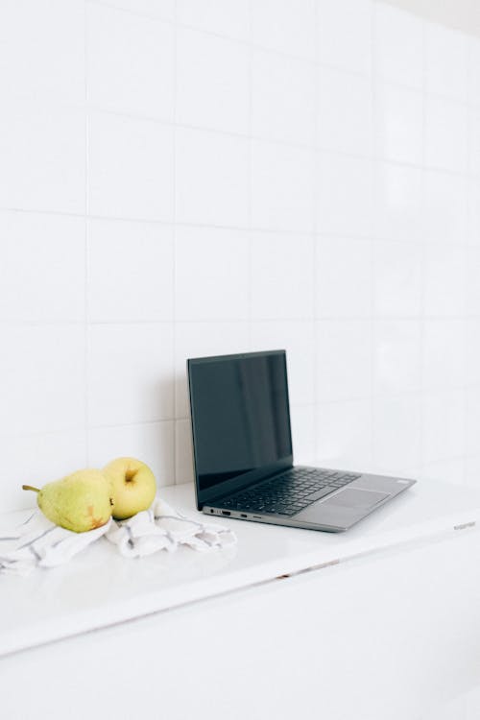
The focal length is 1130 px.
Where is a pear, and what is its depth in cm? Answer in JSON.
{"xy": [76, 500], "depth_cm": 129.3}
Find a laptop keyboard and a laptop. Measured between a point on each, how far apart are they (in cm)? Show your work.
Laptop keyboard: at (288, 492), depth ≈ 151.0 cm
Laptop: at (266, 452), depth ≈ 158.9 cm
Gap across the image ≈ 5.4 cm
Depth gap = 158.9 - 151.0 = 7.9 cm
Total distance = √(gap across the image² + depth gap²) = √(5.4² + 7.9²) = 9.6 cm
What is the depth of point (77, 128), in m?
1.48
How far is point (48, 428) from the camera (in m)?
1.48
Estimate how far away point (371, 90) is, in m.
1.82
